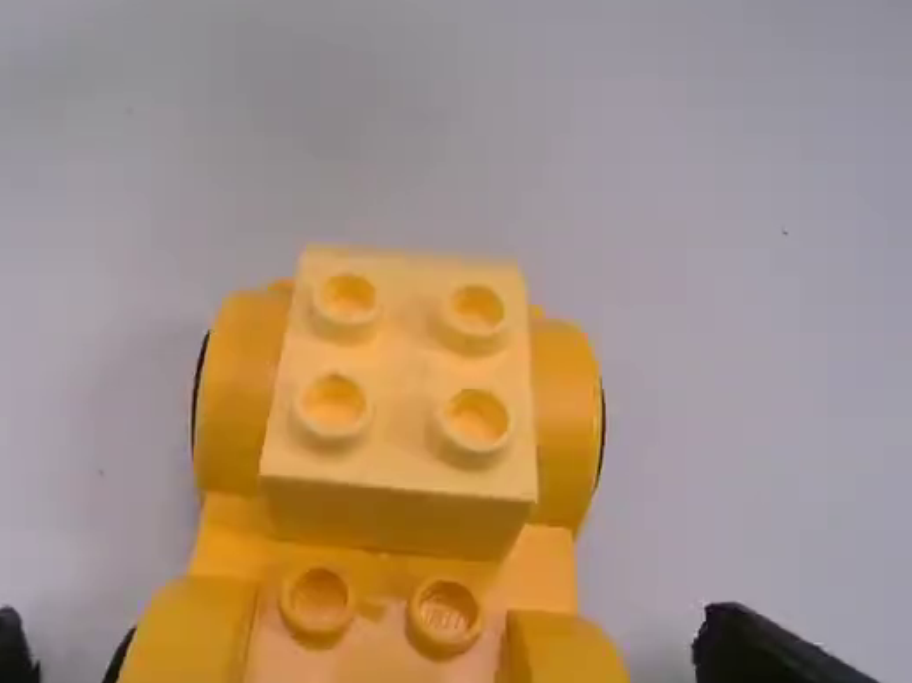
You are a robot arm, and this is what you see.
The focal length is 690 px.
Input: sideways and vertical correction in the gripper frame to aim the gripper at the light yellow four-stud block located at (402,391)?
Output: right by 0.4 cm and up by 3.5 cm
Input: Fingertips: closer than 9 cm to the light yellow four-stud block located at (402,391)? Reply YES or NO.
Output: YES
